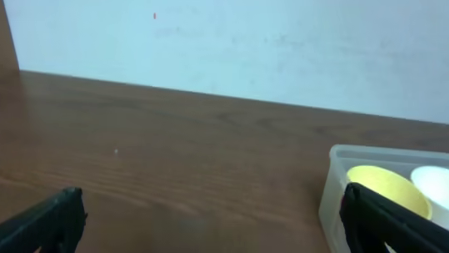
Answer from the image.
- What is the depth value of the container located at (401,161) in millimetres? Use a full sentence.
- The estimated depth of the container located at (401,161) from the camera is 311 millimeters.
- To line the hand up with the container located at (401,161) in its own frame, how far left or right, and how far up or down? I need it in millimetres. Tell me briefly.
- Shift 224 millimeters to the right and 126 millimeters down.
